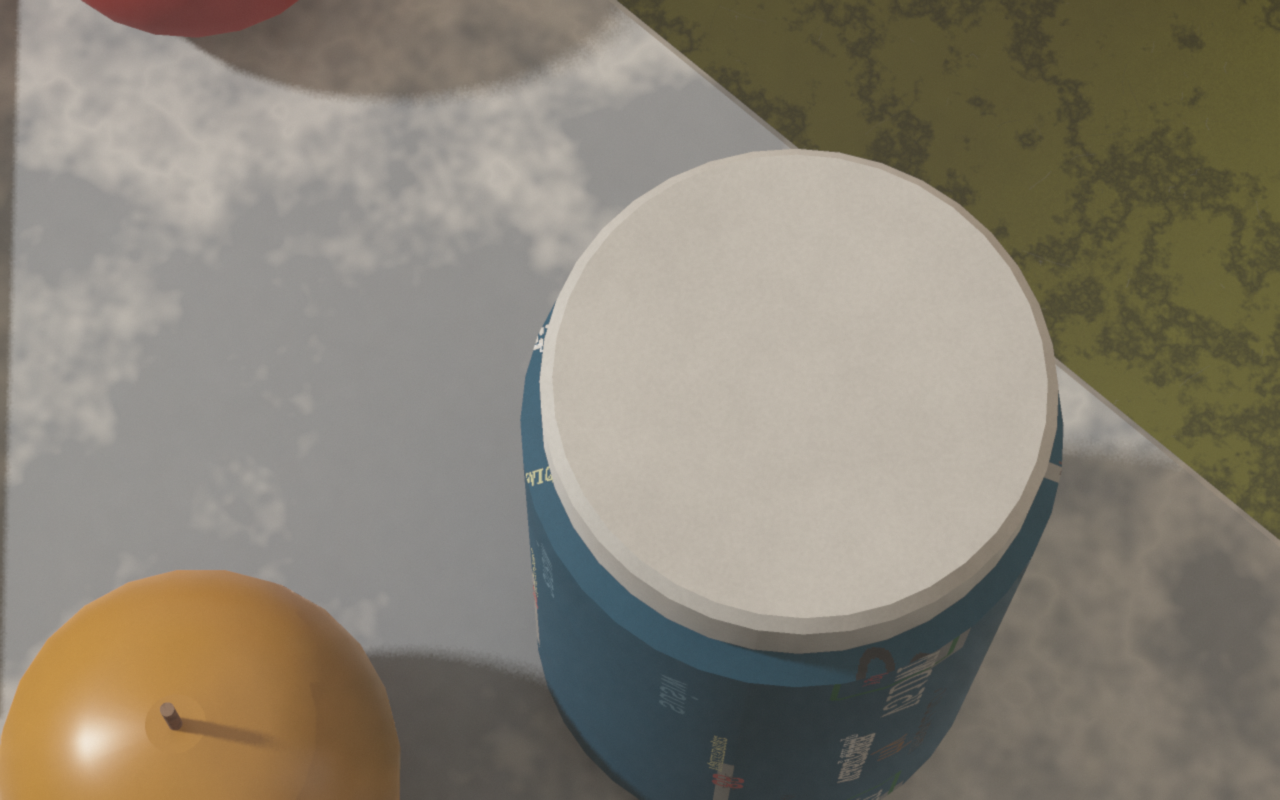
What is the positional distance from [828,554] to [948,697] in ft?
0.257

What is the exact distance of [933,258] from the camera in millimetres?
454

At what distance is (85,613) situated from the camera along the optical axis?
52.0 cm

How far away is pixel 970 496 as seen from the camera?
0.440 m

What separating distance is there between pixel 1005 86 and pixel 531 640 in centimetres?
106.0

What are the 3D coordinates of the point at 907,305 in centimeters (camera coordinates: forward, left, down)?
(45.1, -4.3, -1.5)

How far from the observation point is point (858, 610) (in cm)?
43.3

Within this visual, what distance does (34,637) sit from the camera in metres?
0.574

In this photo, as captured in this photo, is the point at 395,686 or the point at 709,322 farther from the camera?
the point at 395,686

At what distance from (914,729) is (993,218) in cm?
107.2

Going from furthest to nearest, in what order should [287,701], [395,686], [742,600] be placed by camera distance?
[395,686] → [287,701] → [742,600]

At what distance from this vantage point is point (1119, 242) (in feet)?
5.096

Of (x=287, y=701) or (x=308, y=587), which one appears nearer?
(x=287, y=701)

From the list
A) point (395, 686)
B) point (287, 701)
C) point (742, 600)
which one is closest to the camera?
point (742, 600)

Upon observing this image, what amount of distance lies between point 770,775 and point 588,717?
4.1 centimetres

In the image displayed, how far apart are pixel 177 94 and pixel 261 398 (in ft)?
0.242

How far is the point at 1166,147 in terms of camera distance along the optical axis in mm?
1574

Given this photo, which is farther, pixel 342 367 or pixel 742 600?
pixel 342 367

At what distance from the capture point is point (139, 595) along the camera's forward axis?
1.697ft

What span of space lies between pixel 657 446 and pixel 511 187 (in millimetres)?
179

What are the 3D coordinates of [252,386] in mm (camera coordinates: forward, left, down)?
(593, 81, -3)

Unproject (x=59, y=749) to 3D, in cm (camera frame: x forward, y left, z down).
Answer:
(50.1, 10.3, 6.2)

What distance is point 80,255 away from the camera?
60.3 cm
